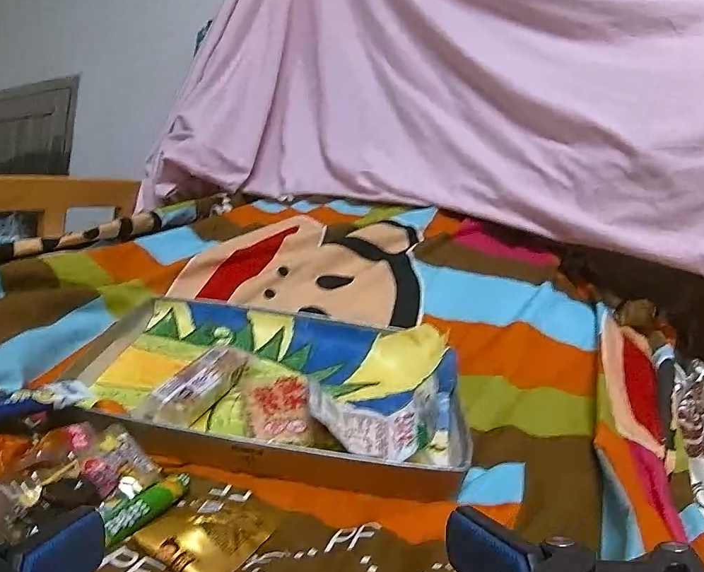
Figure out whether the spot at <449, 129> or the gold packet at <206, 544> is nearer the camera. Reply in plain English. I'd say the gold packet at <206, 544>.
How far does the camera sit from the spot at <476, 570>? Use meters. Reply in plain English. Its depth is about 0.110 meters.
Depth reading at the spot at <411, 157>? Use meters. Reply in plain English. 0.865 meters from the camera.
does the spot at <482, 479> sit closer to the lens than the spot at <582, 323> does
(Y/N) Y
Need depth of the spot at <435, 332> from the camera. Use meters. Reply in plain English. The depth is 0.584 meters.
